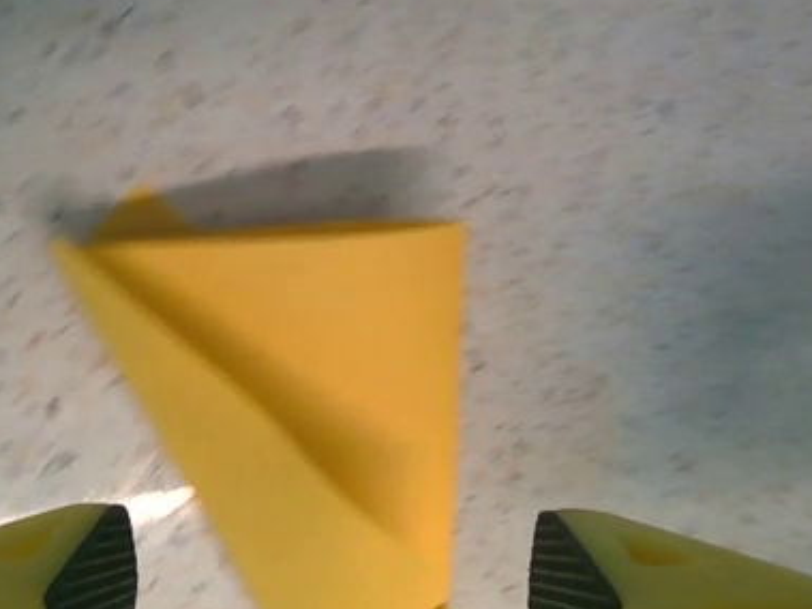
fingertips to the paper plane at pixel (322, 391) under 2.1 inches? (Y/N)
Answer: N.
